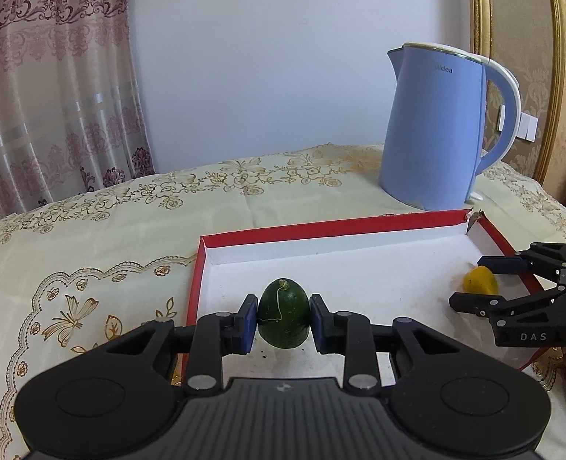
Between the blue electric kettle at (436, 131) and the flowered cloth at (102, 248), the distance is 0.453 meters.
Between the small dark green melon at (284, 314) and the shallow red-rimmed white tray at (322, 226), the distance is 0.149 meters.
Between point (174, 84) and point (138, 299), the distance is 0.996 meters.
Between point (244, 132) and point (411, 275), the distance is 0.929 meters.
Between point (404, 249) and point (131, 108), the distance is 1.182 meters.
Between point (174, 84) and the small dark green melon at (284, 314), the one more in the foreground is the small dark green melon at (284, 314).
